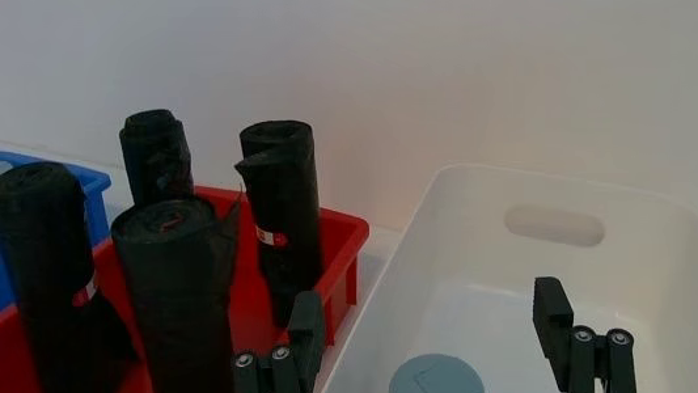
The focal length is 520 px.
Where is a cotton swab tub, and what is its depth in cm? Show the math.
Location: (438, 385)
Edge pixels: (390, 383), (480, 376)
Span in pixels = sqrt((480 - 390)^2 + (383 - 376)^2) = 90 px
Real span: about 4.7 cm
Distance from the camera = focal length * real span / span in pixels = 520 * 4.7 / 90 = 27.2 cm
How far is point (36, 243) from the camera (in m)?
0.264
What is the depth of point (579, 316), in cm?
41.0
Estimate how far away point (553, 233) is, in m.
0.413
